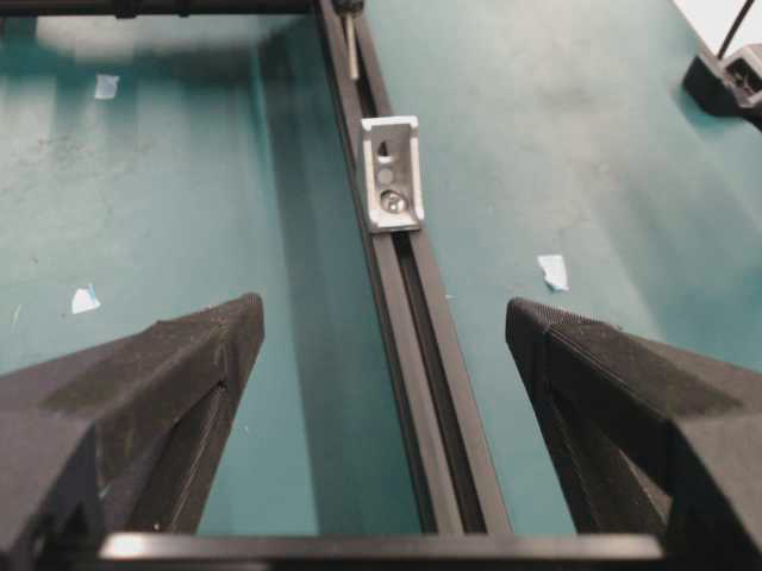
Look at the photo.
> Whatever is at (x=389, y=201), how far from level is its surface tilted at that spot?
7°
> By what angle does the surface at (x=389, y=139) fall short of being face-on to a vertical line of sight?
87°
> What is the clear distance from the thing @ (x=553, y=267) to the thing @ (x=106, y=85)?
20.1 cm
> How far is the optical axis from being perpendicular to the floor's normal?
51°
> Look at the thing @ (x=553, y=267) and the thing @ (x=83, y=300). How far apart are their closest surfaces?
16.7 cm
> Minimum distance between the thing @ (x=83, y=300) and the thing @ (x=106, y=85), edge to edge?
10.9 cm
